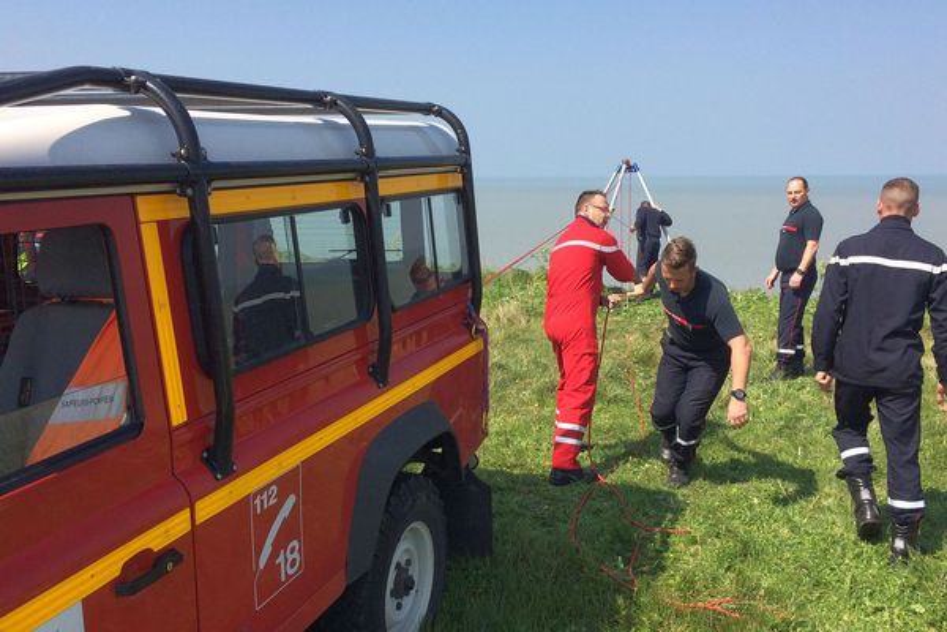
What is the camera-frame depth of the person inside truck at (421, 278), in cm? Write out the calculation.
Edge pixels: (420, 256), (424, 297)
True span across the line of sight ≈ 20.0 cm
Span in the image = √((424 − 420)² + (297 − 256)²) = 41 px
Focal length ≈ 820 px
Distance = focal length × true span / span in the image = 820 × 20.0 / 41 = 400.0 cm
